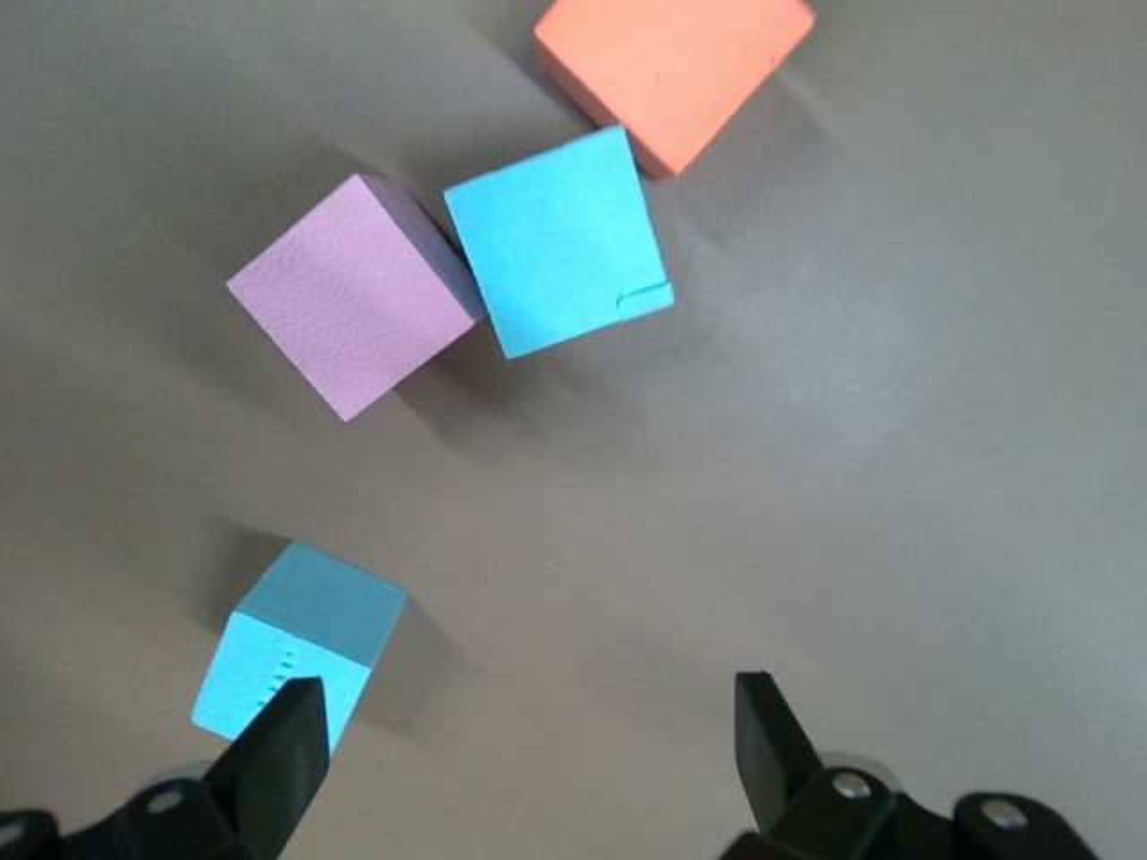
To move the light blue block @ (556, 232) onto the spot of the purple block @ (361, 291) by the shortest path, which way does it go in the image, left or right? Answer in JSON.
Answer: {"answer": "left"}
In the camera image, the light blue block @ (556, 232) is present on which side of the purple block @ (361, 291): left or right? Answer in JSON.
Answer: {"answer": "right"}
